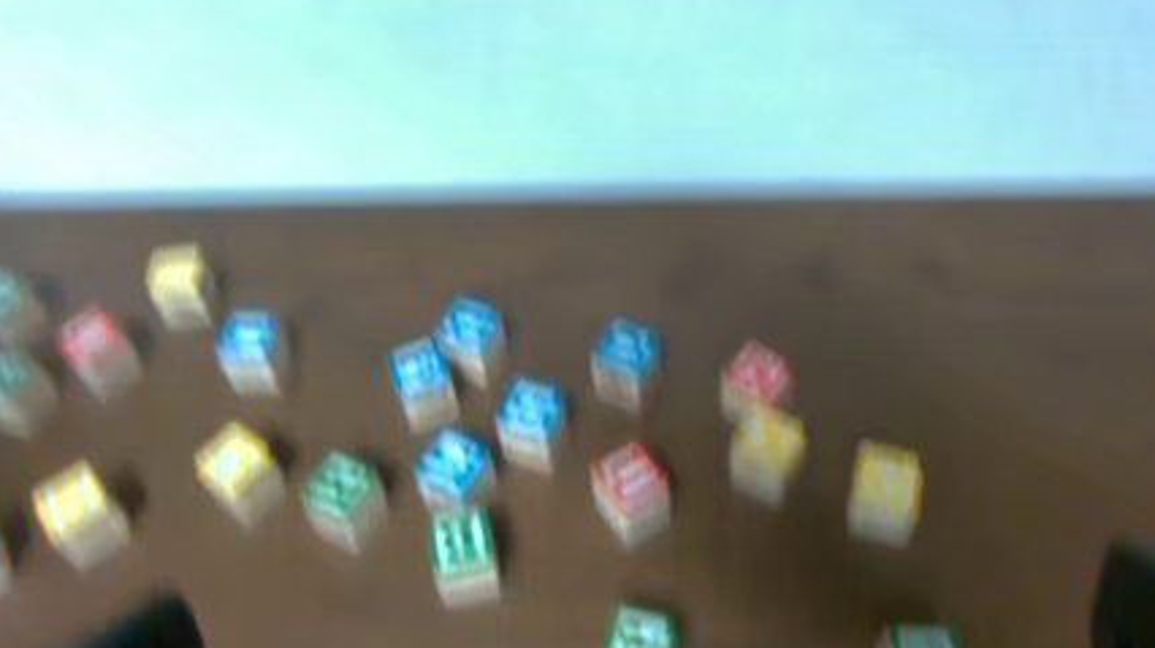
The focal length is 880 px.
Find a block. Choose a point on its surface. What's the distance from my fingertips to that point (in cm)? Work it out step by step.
Where the fingertips would meet: pixel (615, 642), depth ≈ 9.5 cm
Block: pixel (237, 467), depth ≈ 46.6 cm
Ahead = object depth − fingertip depth = 46.6 − 9.5 = 37.1 cm
Right of the fingertips ≈ -20.2 cm
Down from the fingertips ≈ 4.4 cm
Total distance = √(ahead² + right² + down²) = √(37.1² + (-20.2)² + 4.4²) = 42.5 cm
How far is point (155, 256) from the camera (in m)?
0.615
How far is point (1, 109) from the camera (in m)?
0.604
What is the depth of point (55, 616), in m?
0.447
